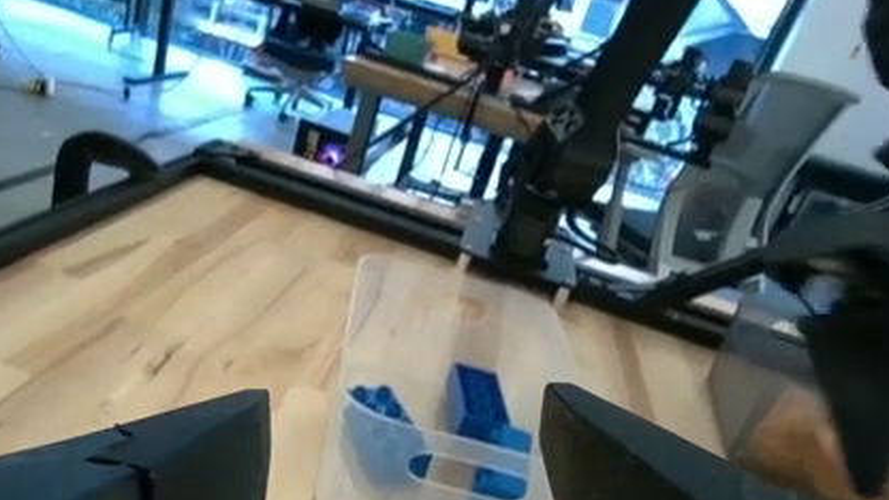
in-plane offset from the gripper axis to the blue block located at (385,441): right 9 millimetres, down 116 millimetres
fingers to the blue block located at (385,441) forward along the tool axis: 182 millimetres
